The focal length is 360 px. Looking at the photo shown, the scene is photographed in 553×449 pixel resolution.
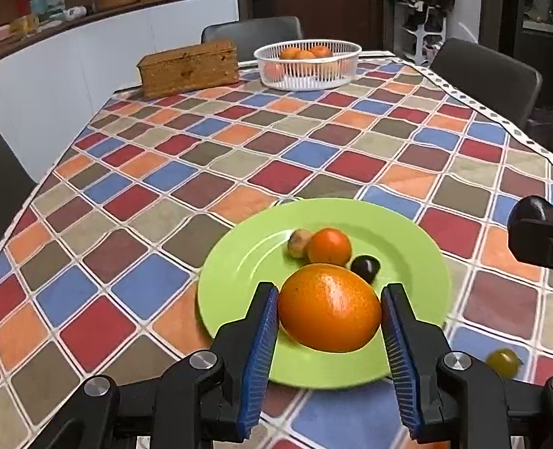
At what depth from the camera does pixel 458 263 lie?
32.1 centimetres

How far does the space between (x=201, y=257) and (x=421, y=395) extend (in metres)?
0.32

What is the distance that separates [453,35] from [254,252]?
2.08 metres

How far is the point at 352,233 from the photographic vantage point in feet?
1.20

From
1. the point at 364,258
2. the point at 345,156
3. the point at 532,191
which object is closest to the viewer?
the point at 364,258

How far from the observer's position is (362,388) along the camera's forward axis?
0.24 meters

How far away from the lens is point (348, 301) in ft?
0.35

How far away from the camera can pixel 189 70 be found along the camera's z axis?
2.711 feet

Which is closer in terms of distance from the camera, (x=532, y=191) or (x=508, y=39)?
(x=532, y=191)

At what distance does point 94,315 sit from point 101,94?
1842mm

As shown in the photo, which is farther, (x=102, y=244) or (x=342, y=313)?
(x=102, y=244)

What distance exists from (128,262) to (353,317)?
333 millimetres

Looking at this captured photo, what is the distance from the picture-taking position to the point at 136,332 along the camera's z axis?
30.3 cm

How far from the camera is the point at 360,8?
6.790ft

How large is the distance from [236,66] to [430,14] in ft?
4.98

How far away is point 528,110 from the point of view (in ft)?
1.73

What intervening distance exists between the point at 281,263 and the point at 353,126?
1.118 feet

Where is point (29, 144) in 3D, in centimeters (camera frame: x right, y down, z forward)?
(-96.9, -28.2, 114.5)

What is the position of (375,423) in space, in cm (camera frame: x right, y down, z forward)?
(6.3, 13.9, 21.8)

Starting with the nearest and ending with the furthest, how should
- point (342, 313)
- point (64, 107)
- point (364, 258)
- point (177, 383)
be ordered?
point (177, 383) → point (342, 313) → point (364, 258) → point (64, 107)

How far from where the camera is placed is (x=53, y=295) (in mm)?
347

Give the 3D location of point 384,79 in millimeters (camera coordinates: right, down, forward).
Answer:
(256, -355, 809)

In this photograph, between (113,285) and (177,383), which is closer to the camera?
(177,383)
